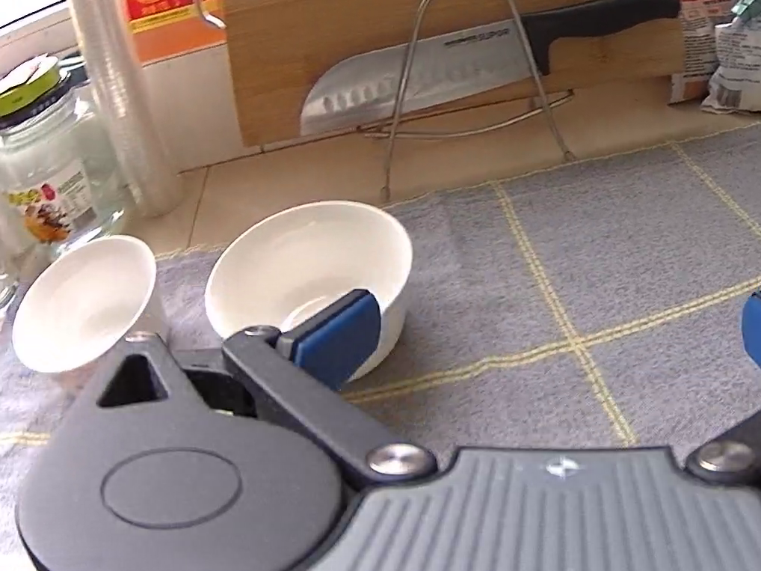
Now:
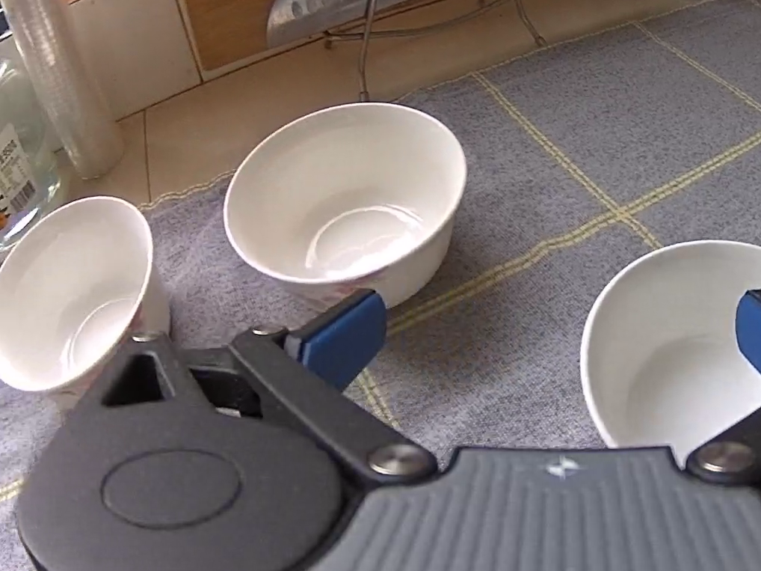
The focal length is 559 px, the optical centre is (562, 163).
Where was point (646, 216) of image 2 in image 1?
[600, 351]
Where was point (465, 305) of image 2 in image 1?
[397, 400]
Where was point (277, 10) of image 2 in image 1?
[310, 104]
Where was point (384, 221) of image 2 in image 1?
hidden
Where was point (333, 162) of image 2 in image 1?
[322, 249]
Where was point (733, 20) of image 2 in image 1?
out of view
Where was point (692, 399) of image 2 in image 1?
hidden
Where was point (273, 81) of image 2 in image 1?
[320, 161]
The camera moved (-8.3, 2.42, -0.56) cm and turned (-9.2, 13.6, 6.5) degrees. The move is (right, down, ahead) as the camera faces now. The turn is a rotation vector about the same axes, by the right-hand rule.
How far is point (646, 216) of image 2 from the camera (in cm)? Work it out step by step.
In image 1: (600, 351)
Lens distortion: too large to triangulate
Depth by eye ≈ 29.1 cm
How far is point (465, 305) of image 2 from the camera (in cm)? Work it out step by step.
In image 1: (397, 400)
Lens distortion: too large to triangulate
Depth by eye ≈ 24.5 cm
